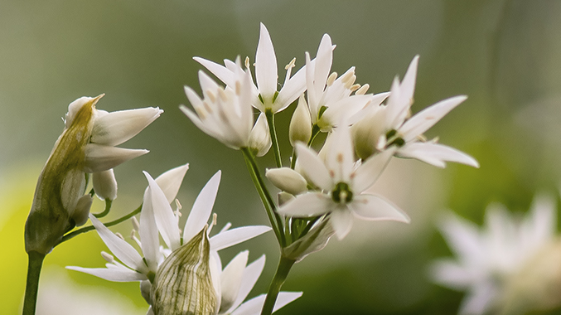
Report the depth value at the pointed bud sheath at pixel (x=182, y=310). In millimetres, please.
It's 103 mm away.
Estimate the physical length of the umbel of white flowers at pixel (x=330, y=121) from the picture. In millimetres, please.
Approximately 37 mm.
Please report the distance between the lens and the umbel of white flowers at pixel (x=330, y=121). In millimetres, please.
Maybe 113 mm.
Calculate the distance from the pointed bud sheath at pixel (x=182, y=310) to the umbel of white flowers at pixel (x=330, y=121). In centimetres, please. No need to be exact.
About 3 cm apart.
